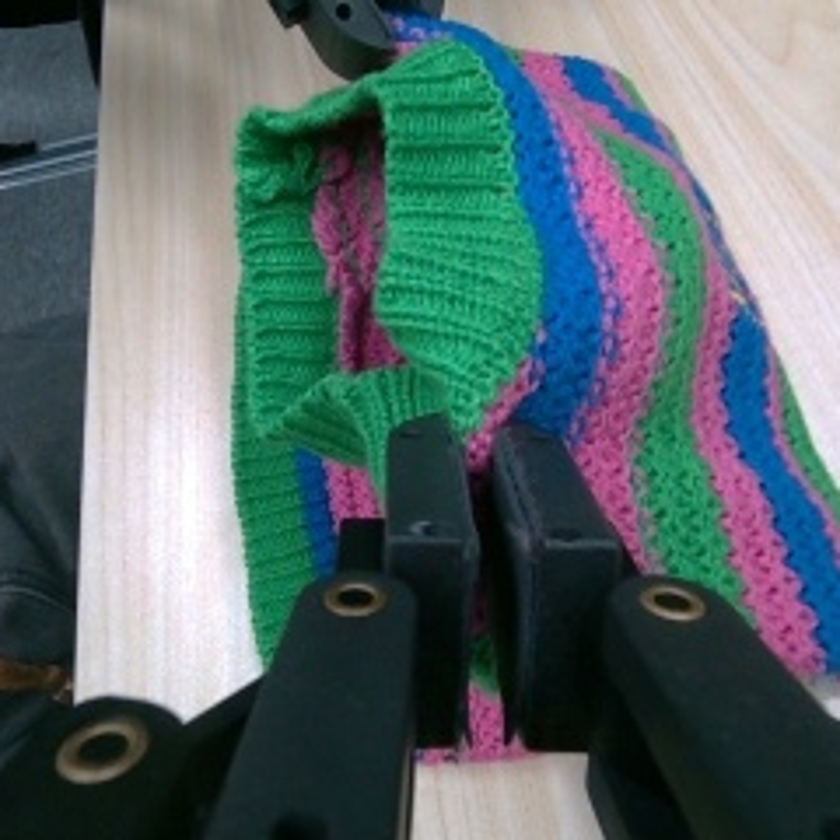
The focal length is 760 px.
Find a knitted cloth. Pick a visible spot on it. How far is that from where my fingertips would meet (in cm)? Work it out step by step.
Where the fingertips would meet: at (450, 478), depth ≈ 11.2 cm
Knitted cloth: at (491, 278), depth ≈ 10.0 cm
Forward = object depth − fingertip depth = 10.0 − 11.2 = -1.2 cm
Right of the fingertips ≈ 0.4 cm
Down from the fingertips ≈ -2.7 cm
Straight-line distance = √(forward² + right² + down²) = √((-1.2)² + 0.4² + (-2.7)²) = 3.0 cm
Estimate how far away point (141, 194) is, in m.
0.264
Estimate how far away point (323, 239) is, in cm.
16.1
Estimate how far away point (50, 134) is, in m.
1.296
